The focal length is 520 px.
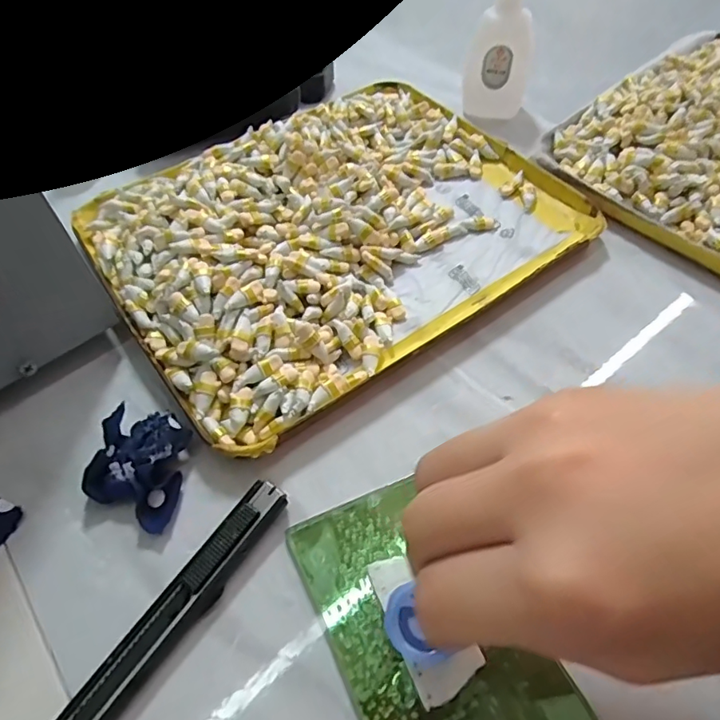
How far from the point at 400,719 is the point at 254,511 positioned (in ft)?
0.28

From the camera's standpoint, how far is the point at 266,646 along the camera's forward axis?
0.612 feet

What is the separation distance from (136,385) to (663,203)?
29.7 cm

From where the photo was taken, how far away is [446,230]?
0.29 m

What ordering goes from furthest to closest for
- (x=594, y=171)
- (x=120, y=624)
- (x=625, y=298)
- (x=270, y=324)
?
(x=594, y=171) > (x=625, y=298) > (x=270, y=324) > (x=120, y=624)

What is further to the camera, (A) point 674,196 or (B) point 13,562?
(A) point 674,196

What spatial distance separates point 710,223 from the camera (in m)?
0.28

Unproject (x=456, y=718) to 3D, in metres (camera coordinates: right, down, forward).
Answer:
(0.032, 0.118, 0.170)

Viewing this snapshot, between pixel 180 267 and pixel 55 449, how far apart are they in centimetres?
10.0

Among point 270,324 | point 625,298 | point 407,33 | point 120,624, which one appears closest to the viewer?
point 120,624

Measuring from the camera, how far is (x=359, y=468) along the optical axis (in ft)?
0.73

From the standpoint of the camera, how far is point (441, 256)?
28.9 centimetres

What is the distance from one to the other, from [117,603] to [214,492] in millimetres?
52

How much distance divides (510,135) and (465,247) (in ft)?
0.40

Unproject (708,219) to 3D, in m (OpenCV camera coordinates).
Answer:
(0.190, -0.077, 0.283)

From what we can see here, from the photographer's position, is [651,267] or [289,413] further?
[651,267]

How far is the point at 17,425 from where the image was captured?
0.24 m

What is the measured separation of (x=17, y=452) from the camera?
23.2 centimetres

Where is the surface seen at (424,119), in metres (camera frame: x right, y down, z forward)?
(0.044, -0.165, 0.356)

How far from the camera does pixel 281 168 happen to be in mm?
314

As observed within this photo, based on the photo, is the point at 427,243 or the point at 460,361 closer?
the point at 460,361

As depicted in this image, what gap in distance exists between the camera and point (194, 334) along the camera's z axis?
0.24 metres

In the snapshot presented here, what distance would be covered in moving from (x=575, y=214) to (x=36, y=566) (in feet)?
1.04
